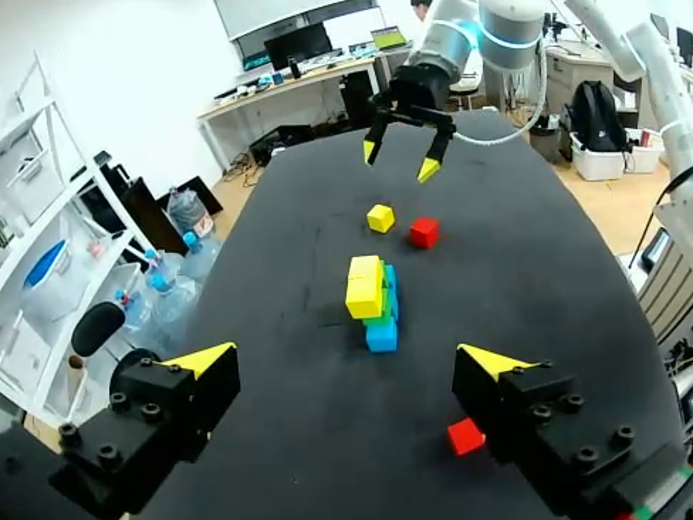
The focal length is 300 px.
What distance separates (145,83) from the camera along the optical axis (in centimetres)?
173.8

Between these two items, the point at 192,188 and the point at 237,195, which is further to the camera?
the point at 237,195

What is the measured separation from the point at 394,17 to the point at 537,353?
328.7 cm

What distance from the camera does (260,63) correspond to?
2780 mm

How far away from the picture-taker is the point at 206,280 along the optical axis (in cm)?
52.6

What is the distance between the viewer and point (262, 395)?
13.22 inches

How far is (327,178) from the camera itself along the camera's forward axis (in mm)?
665

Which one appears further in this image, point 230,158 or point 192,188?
point 230,158

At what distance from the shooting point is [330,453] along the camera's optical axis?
26.7 centimetres

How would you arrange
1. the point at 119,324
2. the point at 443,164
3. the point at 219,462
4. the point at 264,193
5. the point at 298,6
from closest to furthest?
the point at 219,462 → the point at 443,164 → the point at 264,193 → the point at 119,324 → the point at 298,6

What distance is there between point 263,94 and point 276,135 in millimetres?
634

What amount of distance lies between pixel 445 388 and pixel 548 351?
12.6 cm

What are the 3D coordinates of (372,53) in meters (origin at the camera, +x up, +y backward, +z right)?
(1.831, -2.197, 0.239)

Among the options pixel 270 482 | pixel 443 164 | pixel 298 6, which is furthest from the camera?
pixel 298 6

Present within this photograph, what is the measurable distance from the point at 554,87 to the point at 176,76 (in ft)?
10.271

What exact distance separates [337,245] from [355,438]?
0.308m

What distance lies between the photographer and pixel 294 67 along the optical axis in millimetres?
2153

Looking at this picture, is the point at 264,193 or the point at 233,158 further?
the point at 233,158

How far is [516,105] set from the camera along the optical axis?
7.532ft

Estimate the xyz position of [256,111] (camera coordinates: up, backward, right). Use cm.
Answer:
(175.7, -313.9, -108.2)

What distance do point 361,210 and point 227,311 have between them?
11.58 inches

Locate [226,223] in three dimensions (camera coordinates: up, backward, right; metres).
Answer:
(0.274, -2.197, -0.938)

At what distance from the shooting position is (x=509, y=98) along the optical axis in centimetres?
223.7
